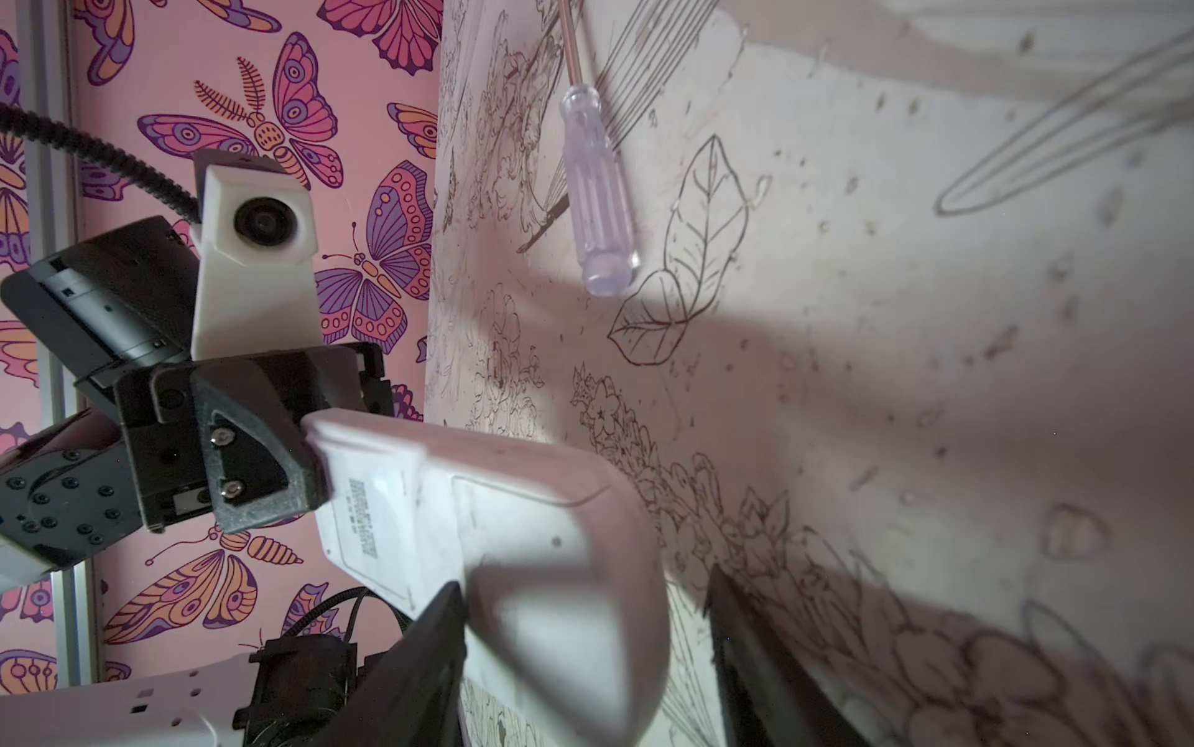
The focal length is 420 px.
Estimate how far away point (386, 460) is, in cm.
11.4
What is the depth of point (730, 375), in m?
0.10
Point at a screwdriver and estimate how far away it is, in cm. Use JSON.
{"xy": [603, 231], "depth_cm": 12.9}
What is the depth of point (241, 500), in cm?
16.9
